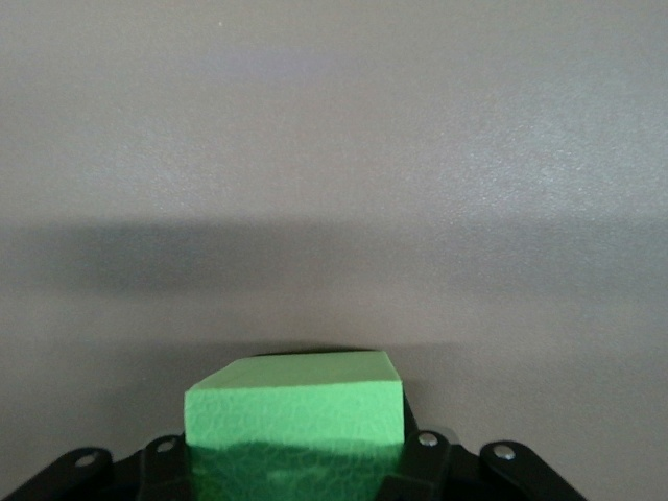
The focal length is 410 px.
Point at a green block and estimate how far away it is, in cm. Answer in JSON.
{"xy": [284, 427], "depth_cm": 10.5}
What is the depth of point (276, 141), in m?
0.163
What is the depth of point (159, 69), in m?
0.164
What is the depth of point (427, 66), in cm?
15.4
